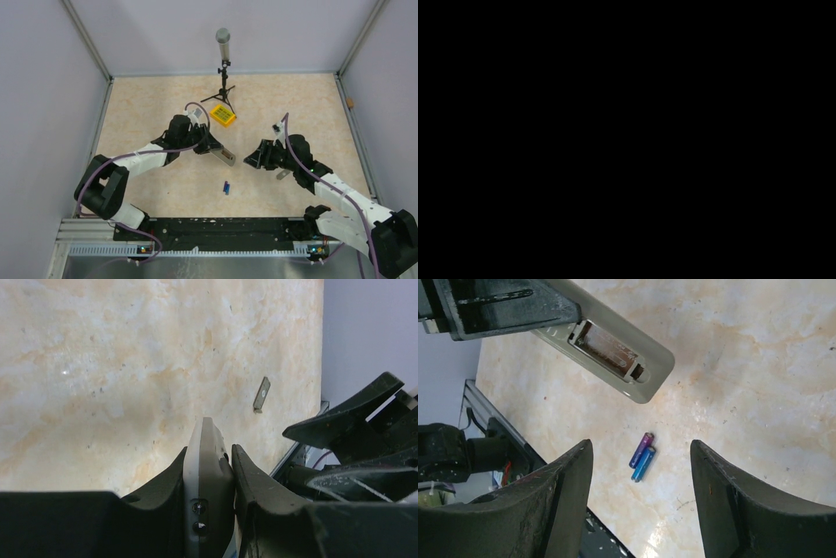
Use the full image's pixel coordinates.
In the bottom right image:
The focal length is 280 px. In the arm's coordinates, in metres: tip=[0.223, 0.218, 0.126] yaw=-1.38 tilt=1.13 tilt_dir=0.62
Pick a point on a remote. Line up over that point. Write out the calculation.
Remote: pixel (634, 354)
Where the gripper would land: (731, 440)
Gap right in the image ≈ -0.037 m
Gap up in the image ≈ 0.064 m
Image right, in the arm's axes = (cos(yaw), sin(yaw)) = (cos(-1.38), sin(-1.38)) = (0.190, -0.982)
Image up, in the arm's axes = (-sin(yaw), cos(yaw)) = (0.982, 0.190)
Move = gap right * image right + gap up * image up = -0.037 * (0.190, -0.982) + 0.064 * (0.982, 0.190) = (0.056, 0.048) m
Target = tip + move = (0.223, 0.218) + (0.056, 0.048) = (0.279, 0.266) m
Length of the move = sqrt(0.056^2 + 0.048^2) = 0.074 m
Lined up to begin with (within 0.02 m)? 0.074 >= 0.02, so no
